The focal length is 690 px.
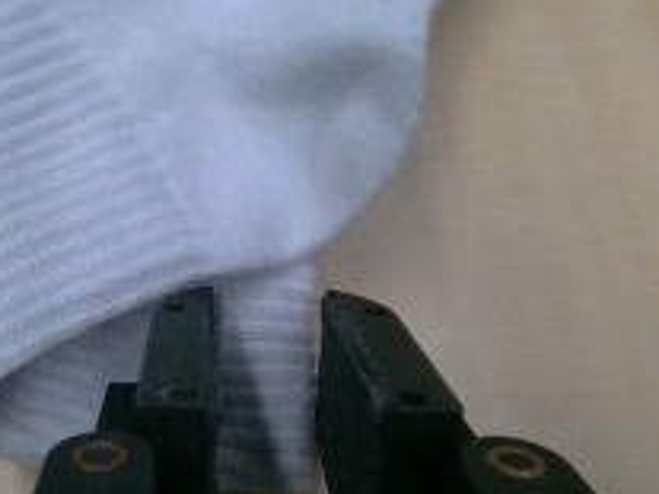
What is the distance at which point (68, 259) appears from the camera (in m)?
0.088

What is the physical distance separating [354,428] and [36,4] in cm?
7.9

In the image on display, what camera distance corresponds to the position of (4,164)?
3.63 inches

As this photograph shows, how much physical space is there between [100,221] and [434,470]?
0.053m

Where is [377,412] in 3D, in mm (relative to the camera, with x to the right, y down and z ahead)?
(5, 17, 71)

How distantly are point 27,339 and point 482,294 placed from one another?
0.082m

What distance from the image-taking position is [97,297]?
8.7 centimetres

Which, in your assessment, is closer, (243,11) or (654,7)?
(243,11)

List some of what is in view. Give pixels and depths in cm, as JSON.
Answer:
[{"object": "white sock", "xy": [163, 154], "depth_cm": 9.8}]

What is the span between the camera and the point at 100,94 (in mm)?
99

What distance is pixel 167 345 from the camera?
7.8 cm

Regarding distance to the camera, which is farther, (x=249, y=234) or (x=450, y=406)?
(x=249, y=234)

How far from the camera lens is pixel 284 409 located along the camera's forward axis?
0.092 metres

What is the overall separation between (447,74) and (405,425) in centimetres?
9.7

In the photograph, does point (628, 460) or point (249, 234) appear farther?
point (628, 460)

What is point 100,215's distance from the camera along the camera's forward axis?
0.091 meters

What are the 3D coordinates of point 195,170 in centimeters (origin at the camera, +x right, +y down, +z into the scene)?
(-1.9, -1.1, 9.9)

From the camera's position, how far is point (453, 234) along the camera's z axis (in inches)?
5.34
